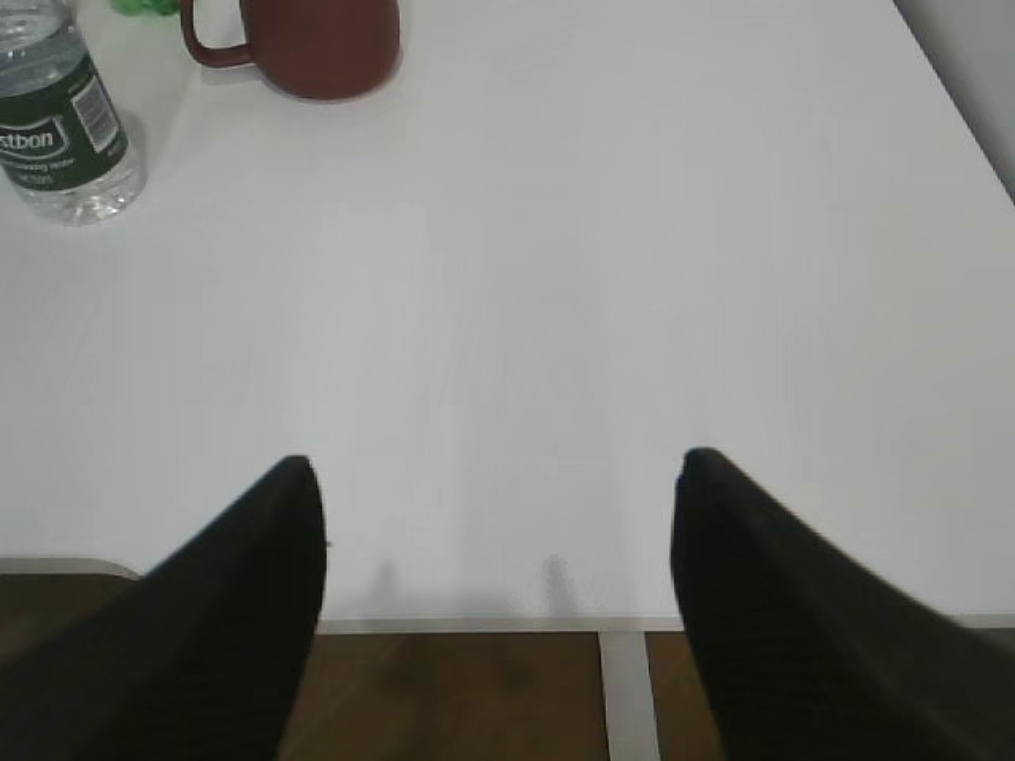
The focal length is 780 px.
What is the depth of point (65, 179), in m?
0.35
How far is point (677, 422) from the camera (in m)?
0.32
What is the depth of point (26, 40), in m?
0.31
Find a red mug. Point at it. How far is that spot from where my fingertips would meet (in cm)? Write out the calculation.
Where the fingertips would meet: at (503, 514), depth ≈ 12.1 cm
Red mug: at (322, 48), depth ≈ 40.3 cm
Ahead = object depth - fingertip depth = 40.3 - 12.1 = 28.2 cm
Right of the fingertips ≈ -9.6 cm
Down from the fingertips ≈ -18.2 cm
Straight-line distance = √(ahead² + right² + down²) = √(28.2² + (-9.6)² + (-18.2)²) = 34.9 cm
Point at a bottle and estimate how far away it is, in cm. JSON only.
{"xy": [68, 157], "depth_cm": 34.6}
